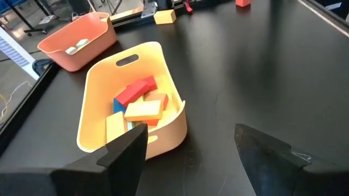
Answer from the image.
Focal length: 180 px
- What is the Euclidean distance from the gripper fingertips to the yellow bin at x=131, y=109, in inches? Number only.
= 8.0
